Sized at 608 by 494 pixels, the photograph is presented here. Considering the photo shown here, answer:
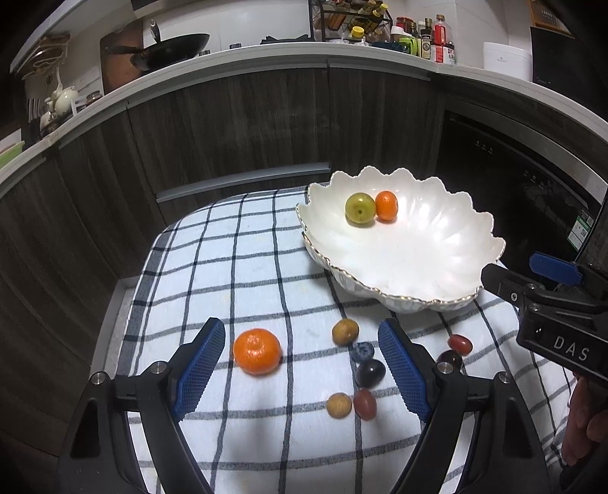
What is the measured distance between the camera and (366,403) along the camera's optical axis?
0.533 feet

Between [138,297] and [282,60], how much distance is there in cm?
62.9

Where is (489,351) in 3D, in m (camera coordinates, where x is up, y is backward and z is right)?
(-0.104, -0.184, 0.212)

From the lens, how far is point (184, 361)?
69mm

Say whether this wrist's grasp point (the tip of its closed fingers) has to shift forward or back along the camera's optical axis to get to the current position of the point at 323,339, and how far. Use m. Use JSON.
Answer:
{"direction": "forward", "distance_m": 0.098}

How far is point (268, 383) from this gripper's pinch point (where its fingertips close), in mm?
109

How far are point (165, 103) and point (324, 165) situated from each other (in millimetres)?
524

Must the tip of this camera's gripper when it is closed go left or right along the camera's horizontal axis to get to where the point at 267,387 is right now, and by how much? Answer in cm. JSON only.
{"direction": "left", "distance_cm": 3.1}

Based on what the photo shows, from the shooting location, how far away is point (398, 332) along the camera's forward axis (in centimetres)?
9.3

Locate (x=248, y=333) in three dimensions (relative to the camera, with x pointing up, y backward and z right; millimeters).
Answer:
(-68, -202, -48)

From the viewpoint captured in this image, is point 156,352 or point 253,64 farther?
point 253,64

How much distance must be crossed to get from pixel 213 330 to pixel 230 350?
0.488ft

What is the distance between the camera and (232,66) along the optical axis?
436mm

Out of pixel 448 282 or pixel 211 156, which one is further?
pixel 211 156

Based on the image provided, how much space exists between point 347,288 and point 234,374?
140 mm

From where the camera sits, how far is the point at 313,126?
60.1 cm

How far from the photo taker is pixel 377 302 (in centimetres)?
25.8

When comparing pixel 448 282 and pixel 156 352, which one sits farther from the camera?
pixel 448 282

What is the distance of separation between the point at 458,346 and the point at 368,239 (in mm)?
195

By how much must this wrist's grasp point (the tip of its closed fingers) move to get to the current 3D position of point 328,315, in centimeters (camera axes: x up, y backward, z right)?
(-2.7, -11.8, 3.0)

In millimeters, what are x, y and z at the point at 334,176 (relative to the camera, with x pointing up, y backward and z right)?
(131, -356, 54)

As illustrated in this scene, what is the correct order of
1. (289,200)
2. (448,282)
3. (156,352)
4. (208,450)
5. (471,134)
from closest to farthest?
(208,450) < (156,352) < (448,282) < (289,200) < (471,134)

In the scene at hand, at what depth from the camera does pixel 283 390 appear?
191 mm

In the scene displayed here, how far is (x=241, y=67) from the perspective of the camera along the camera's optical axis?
44.4 centimetres

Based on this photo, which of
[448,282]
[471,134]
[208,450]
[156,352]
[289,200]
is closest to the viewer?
[208,450]

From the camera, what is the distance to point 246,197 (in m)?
0.448

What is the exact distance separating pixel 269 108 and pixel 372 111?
30.9 cm
